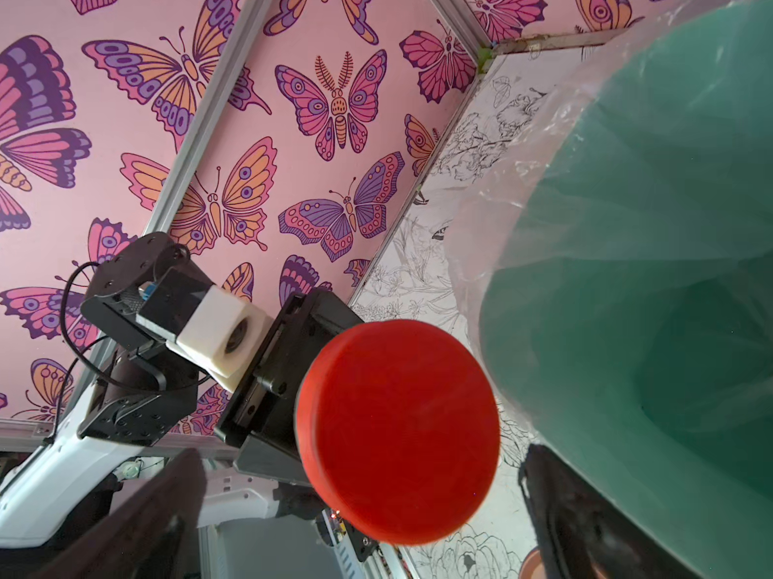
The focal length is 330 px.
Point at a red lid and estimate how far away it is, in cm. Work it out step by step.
Pixel: (395, 412)
Edges: (297, 442), (498, 423)
Size in the image = √((498 − 297)² + (442 − 423)²) = 202 px
Physical size ≈ 6.6 cm
Depth = focal length × physical size ÷ size in the image = 330 × 6.6 ÷ 202 = 10.8 cm
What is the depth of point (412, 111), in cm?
69.1
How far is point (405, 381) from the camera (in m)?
0.106
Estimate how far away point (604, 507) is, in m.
0.070
